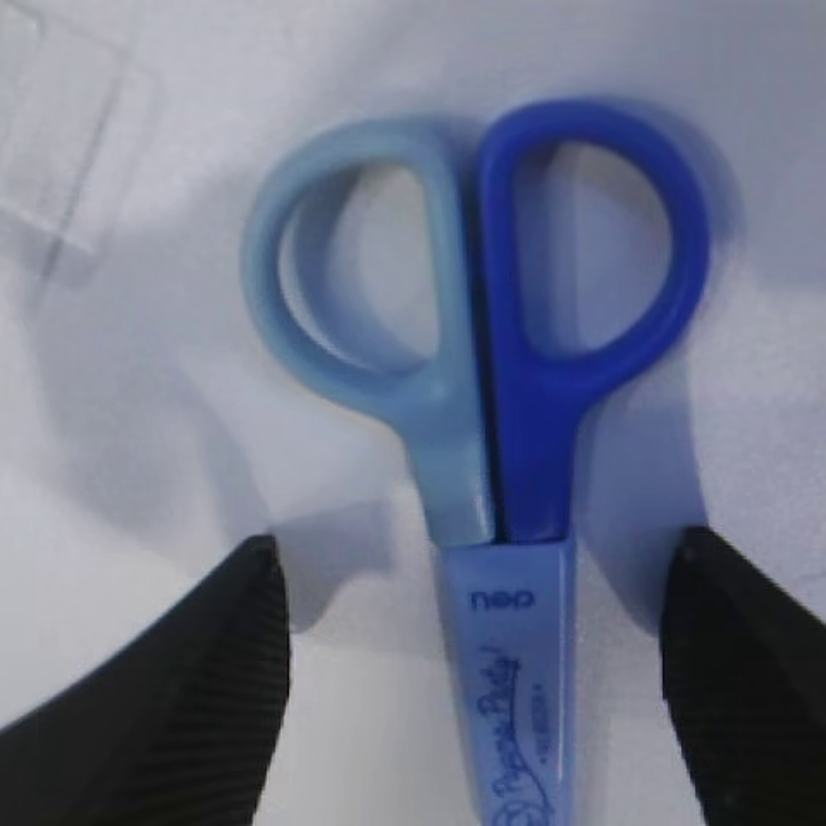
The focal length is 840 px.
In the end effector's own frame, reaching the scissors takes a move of 0.2 cm right, 2.4 cm up and 0.4 cm back.
